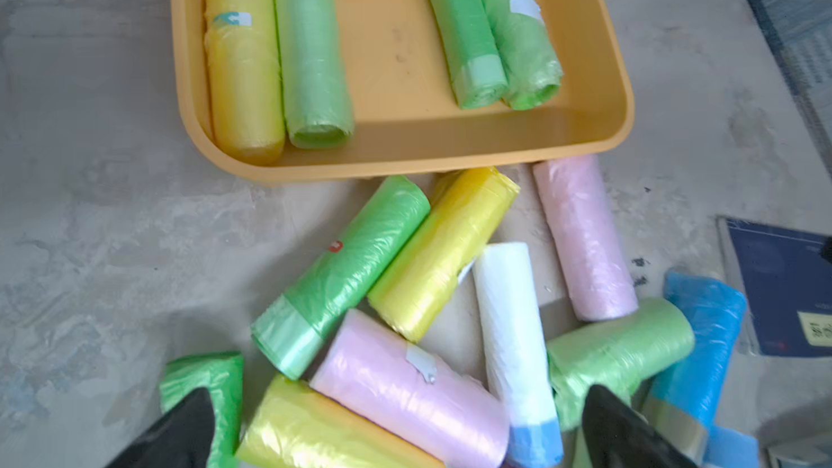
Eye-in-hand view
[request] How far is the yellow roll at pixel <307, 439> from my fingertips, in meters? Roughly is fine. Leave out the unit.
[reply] 0.16
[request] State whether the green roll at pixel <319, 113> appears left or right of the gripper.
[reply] left
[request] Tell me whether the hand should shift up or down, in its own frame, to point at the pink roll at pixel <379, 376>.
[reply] down
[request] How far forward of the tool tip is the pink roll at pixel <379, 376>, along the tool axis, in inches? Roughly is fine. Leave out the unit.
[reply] 4
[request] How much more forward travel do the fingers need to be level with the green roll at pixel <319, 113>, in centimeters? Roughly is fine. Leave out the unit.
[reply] 19
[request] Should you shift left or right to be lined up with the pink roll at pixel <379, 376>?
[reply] left
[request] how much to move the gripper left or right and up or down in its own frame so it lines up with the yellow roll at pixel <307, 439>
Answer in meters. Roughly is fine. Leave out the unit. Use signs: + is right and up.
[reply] (-0.05, -0.13)
